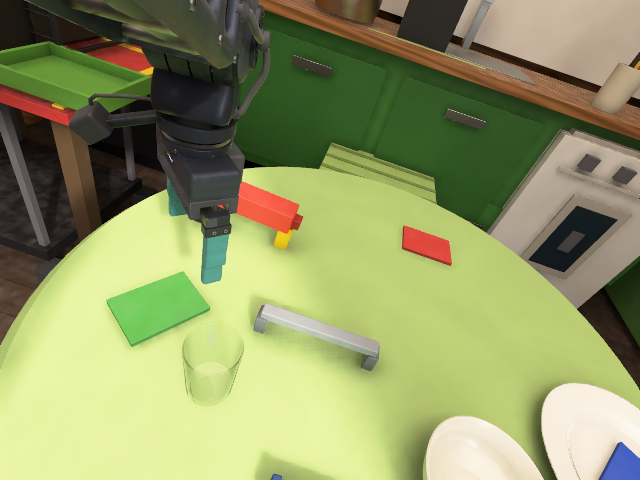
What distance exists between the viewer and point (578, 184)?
1.58 meters

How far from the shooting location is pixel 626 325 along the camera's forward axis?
2.08 meters

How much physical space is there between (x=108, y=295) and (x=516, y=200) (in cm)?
173.3

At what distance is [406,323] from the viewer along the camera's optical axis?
2.049ft

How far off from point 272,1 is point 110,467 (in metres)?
1.57

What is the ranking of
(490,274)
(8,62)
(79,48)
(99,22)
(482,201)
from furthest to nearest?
(482,201), (79,48), (8,62), (490,274), (99,22)

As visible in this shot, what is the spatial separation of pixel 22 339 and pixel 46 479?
177 mm

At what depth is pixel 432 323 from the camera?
64.1cm

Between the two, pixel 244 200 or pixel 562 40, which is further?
pixel 562 40

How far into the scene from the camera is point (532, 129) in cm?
152.5

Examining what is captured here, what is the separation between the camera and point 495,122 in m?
1.54

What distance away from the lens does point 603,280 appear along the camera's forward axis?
72.70 inches

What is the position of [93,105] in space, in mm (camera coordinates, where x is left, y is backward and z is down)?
(185, -287, -110)

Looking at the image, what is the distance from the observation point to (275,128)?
1768 millimetres

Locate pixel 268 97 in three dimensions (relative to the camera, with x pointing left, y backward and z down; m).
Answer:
(0.246, -1.681, -0.682)

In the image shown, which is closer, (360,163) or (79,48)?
(79,48)

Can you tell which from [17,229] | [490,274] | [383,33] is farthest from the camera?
[383,33]

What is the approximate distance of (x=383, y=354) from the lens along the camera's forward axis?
0.56 meters

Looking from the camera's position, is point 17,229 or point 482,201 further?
point 482,201

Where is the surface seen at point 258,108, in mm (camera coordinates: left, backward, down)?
(302, -1724, -645)

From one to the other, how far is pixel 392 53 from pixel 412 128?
0.34 meters

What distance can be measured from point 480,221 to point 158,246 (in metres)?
1.67

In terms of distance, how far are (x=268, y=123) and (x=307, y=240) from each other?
121.2 centimetres
